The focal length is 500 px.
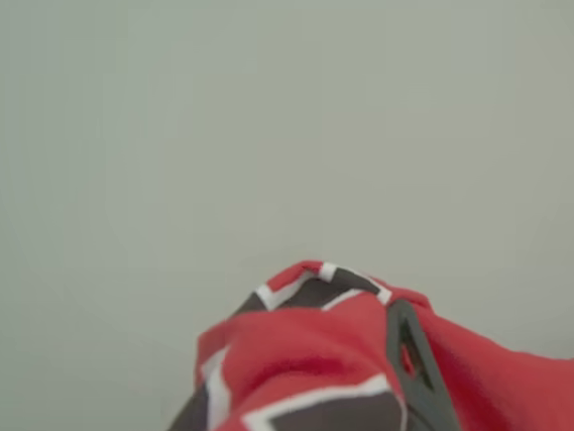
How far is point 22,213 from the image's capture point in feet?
1.301

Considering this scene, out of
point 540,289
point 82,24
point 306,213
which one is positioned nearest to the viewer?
point 82,24

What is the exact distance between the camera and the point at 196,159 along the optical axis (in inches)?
16.65

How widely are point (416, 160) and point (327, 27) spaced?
0.141 m

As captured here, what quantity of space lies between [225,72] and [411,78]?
0.165m

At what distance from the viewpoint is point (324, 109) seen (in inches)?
17.41

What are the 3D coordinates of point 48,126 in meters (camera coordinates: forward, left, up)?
(0.392, 0.164, 0.060)

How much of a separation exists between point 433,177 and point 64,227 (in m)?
0.320

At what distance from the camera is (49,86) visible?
1.272 ft

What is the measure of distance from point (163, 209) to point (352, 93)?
7.34 inches

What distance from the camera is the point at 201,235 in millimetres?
435

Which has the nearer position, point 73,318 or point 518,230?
point 73,318

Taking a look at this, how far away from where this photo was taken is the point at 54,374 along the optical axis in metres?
0.423

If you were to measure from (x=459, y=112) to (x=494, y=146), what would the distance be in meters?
0.056

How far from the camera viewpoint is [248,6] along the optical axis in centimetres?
41.2

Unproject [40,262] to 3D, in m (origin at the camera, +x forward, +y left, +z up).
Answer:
(0.406, 0.181, -0.037)

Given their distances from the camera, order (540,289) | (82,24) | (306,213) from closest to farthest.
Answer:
(82,24)
(306,213)
(540,289)

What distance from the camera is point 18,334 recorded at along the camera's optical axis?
41.0 cm

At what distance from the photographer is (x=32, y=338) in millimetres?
413

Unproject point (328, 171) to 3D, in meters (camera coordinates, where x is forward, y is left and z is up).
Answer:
(0.454, -0.037, 0.039)

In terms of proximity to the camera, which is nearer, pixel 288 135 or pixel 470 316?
pixel 288 135

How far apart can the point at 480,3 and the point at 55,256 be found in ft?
1.389

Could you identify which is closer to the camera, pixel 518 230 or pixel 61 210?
pixel 61 210
